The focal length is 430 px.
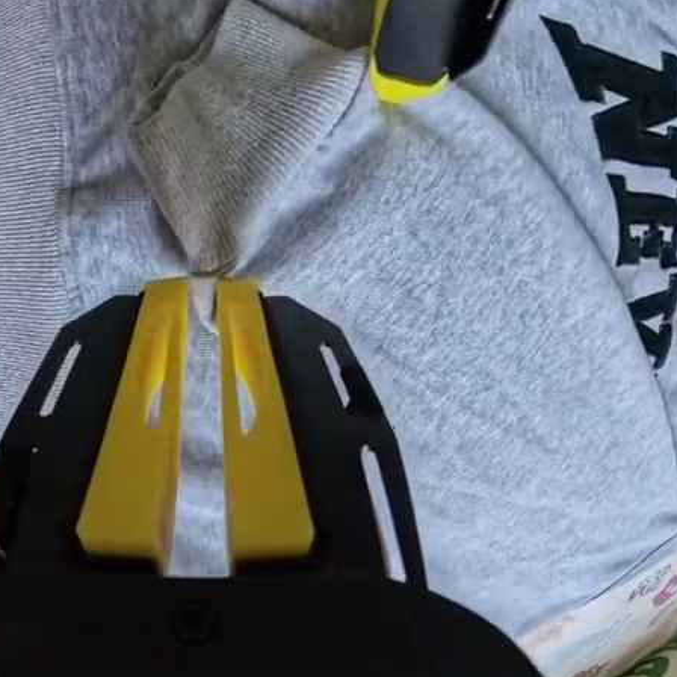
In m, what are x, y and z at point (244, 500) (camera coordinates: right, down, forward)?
(-0.014, 0.027, 0.068)

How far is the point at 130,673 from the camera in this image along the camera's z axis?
39 millimetres

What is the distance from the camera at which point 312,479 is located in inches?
2.92

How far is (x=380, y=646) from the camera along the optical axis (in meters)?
0.049

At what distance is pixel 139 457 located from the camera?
6.9 centimetres

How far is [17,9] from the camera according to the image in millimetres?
112

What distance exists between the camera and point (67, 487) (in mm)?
60

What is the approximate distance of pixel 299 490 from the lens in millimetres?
72

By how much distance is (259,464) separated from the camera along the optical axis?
74 mm

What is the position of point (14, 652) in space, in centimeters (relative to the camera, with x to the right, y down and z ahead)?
(-3.5, 4.1, 3.4)

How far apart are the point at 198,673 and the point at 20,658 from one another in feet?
0.073

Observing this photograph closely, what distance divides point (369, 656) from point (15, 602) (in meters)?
0.046

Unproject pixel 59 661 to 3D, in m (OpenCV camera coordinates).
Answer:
(-0.030, 0.041, 0.036)

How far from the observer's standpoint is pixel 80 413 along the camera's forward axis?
7.2 centimetres

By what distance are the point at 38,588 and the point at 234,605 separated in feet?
0.087

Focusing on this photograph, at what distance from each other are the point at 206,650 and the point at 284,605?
12mm
